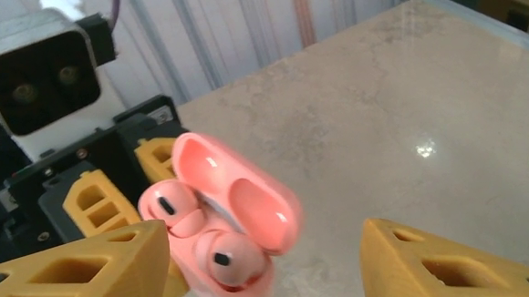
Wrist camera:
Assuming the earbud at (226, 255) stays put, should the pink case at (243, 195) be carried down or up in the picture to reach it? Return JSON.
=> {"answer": "down"}
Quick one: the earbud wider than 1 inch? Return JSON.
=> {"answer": false}
